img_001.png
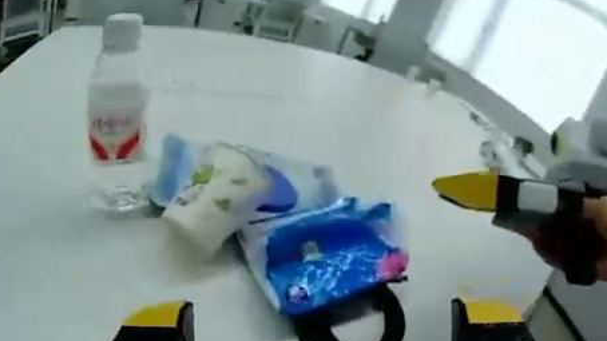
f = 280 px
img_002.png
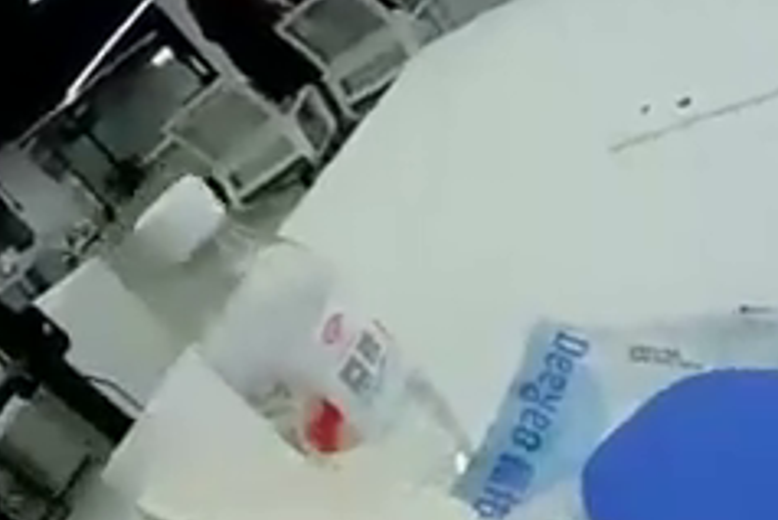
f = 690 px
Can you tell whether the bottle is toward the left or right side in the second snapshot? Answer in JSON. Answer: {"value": "left"}
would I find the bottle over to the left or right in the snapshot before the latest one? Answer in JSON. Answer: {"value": "left"}
